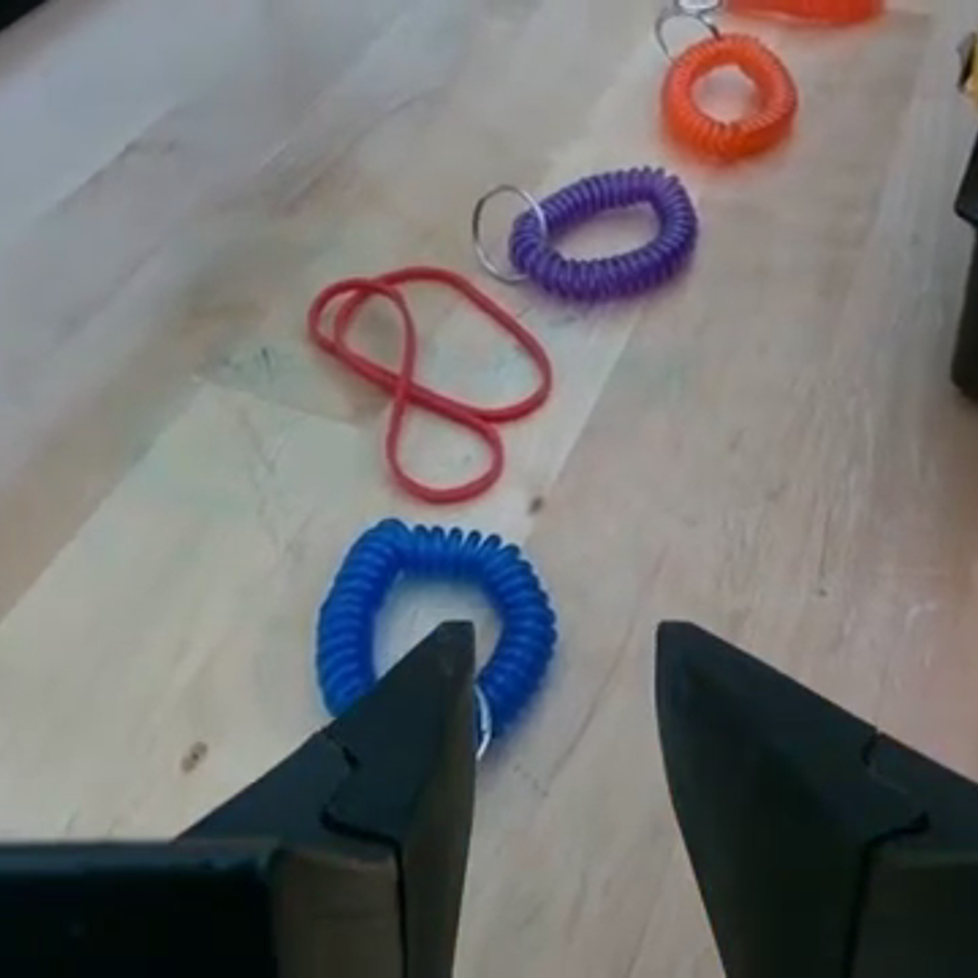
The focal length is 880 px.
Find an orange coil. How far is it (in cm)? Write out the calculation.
Pixel: (723, 139)
Edges: (664, 99), (797, 99)
Apparent size = 797 - 664 = 133 px
Real size ≈ 4.1 cm
Depth = focal length · real size / apparent size = 880 · 4.1 / 133 = 27.1 cm
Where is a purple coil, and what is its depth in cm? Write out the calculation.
Pixel: (590, 281)
Edges: (514, 260), (693, 215)
Apparent size = √((693 - 514)² + (260 - 215)²) = 185 px
Real size ≈ 5.0 cm
Depth = focal length · real size / apparent size = 880 · 5.0 / 185 = 23.8 cm
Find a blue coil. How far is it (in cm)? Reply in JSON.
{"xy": [422, 552], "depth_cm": 17.5}
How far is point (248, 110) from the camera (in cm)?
30.3
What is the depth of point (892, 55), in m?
0.294
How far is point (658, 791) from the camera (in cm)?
15.1
